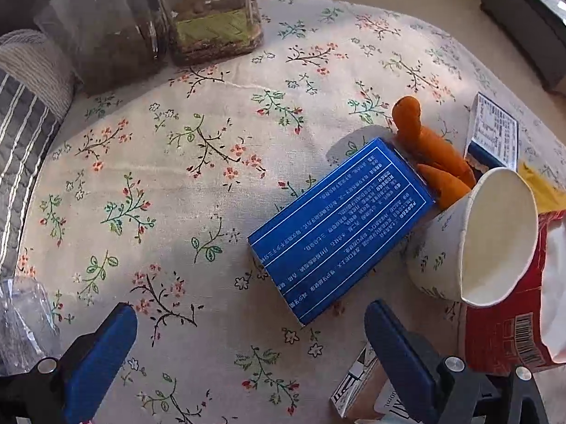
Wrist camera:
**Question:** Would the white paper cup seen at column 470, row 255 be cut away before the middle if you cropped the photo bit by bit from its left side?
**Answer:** no

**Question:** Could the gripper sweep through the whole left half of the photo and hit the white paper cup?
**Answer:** no

